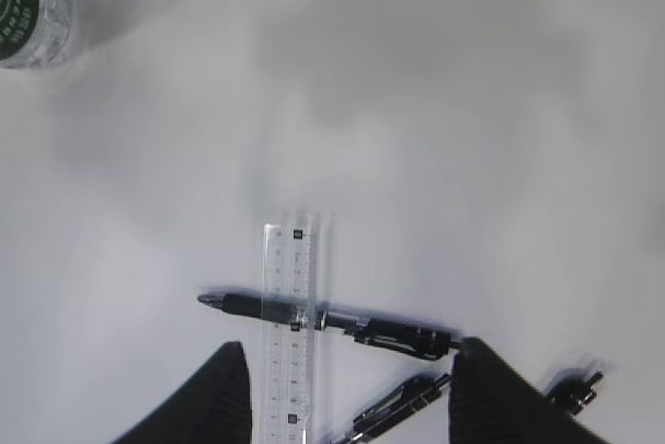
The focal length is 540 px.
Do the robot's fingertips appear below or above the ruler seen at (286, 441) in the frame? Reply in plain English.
The robot's fingertips appear above the ruler seen at (286, 441) in the frame.
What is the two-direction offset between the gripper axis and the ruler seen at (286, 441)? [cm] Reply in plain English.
Slide 3.2 centimeters left and 15.4 centimeters down.
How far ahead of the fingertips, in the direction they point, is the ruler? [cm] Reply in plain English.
Around 13.1 centimeters to go.
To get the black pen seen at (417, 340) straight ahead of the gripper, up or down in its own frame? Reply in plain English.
In the gripper's own frame, pointing straight at the black pen seen at (417, 340) requires the gripper to move down.
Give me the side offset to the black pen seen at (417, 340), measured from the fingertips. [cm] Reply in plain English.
For the black pen seen at (417, 340): 3.9 centimeters right.
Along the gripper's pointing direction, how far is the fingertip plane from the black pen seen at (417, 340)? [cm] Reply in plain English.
Around 13.1 centimeters to go.
